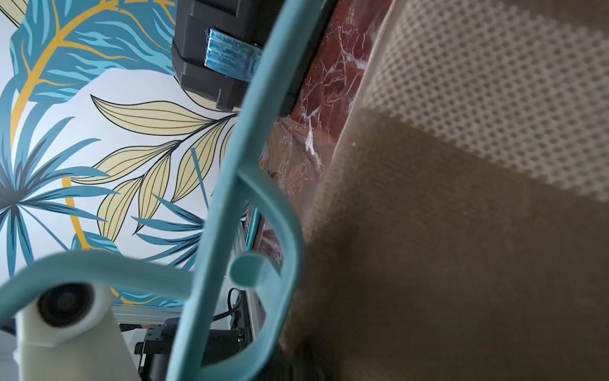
**Pixel <168, 195> from pixel <13, 173>, distance?
(A) 28.6 cm
(B) 18.0 cm
(C) 45.4 cm**
(A) 28.6 cm

**At what distance from the camera does pixel <282, 26> appear?
(A) 0.8 cm
(B) 2.8 cm
(C) 1.5 cm
(D) 5.4 cm**
(D) 5.4 cm

**Depth check: is pixel <302, 258> in front of pixel <13, 173> from the camera's point of view?
(A) No
(B) Yes**
(B) Yes

